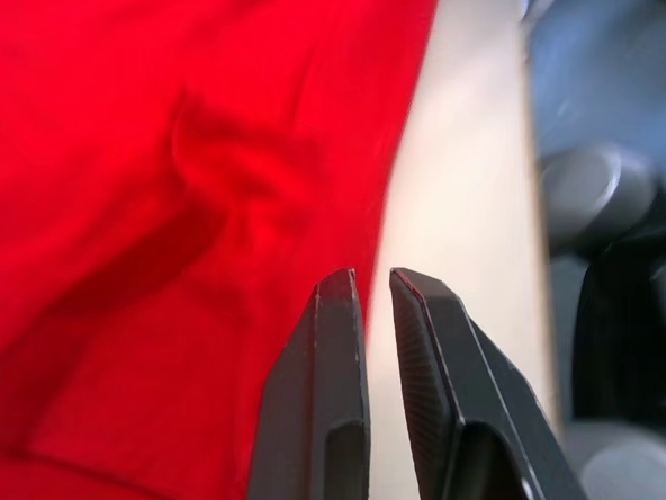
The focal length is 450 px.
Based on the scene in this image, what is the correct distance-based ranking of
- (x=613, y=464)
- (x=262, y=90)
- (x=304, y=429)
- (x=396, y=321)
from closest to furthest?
(x=304, y=429), (x=396, y=321), (x=262, y=90), (x=613, y=464)

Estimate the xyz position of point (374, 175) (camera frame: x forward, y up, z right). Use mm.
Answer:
(173, 29, 16)

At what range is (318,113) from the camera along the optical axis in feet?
0.588

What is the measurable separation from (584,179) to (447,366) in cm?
37.9

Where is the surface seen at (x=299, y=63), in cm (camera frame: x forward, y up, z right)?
(19.3, 8.2, -1.5)

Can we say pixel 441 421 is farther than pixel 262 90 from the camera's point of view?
No

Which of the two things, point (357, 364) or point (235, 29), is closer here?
point (357, 364)

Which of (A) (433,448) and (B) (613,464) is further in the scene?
(B) (613,464)

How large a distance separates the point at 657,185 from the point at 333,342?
16.18 inches

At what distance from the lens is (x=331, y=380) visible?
2.46 inches

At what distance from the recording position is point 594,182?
370 mm

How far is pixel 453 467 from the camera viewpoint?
61mm

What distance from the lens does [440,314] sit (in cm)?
7.3

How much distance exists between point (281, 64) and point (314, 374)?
0.164 metres

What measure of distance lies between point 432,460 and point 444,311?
0.023 m

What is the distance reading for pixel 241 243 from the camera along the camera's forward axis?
0.149 metres

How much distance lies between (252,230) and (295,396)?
0.315 ft

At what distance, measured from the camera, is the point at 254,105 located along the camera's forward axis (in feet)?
0.584

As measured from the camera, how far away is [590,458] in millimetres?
296

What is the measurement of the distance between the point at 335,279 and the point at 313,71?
135 mm

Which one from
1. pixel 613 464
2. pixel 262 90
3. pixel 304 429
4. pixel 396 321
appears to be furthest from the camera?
pixel 613 464

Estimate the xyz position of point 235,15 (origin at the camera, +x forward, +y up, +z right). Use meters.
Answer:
(0.204, 0.110, -0.046)

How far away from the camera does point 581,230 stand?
1.220 feet
